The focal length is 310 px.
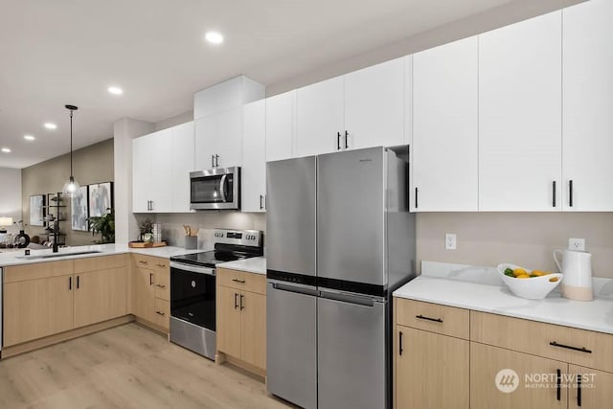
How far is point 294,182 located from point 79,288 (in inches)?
116

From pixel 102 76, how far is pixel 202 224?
1.93 metres

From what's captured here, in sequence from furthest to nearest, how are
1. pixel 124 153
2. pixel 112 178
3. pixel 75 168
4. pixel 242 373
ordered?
pixel 75 168
pixel 112 178
pixel 124 153
pixel 242 373

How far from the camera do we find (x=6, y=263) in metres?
2.93

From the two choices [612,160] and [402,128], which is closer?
[612,160]

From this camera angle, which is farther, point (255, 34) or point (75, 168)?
point (75, 168)

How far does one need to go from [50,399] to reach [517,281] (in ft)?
10.9

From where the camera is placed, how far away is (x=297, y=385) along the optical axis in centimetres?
217

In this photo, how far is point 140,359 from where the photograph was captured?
9.65 feet

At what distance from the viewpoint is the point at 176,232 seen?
14.4ft

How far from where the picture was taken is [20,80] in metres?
3.18

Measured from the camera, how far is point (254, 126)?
2.98 meters

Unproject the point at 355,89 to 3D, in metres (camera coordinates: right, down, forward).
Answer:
(0.37, -0.86, 2.32)

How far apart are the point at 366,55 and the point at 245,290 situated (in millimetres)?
2274

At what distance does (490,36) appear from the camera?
183cm

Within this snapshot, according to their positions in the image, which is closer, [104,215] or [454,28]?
[454,28]

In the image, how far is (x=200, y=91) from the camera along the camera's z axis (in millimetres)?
3512

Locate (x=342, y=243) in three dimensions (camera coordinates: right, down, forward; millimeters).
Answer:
(228, 249, 1972)

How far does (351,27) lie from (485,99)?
3.67 ft

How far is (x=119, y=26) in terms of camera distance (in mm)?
2287

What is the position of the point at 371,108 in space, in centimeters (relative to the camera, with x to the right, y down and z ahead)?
(47, -69, 225)

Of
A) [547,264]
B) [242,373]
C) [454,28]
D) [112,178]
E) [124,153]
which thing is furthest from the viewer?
[112,178]

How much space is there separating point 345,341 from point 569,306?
1210mm
